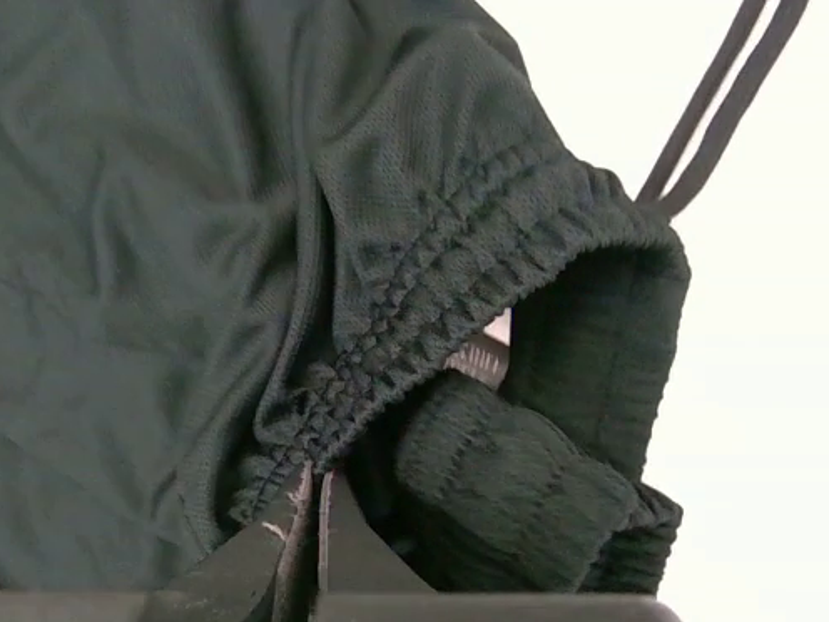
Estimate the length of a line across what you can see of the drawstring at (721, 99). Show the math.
Physical size ~ 1.4 cm
Endpoints: (698, 87), (745, 113)
Size in the image = sqrt((745 - 698)**2 + (113 - 87)**2) = 54 px
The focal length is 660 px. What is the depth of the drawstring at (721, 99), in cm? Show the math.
Depth = focal length * physical size / size in the image = 660 * 1.4 / 54 = 17.1 cm
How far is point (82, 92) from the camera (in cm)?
21.9
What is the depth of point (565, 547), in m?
0.144
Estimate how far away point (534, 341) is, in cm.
16.7
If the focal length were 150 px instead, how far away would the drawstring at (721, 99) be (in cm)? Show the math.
Depth = focal length * physical size / size in the image = 150 * 1.4 / 54 = 3.9 cm
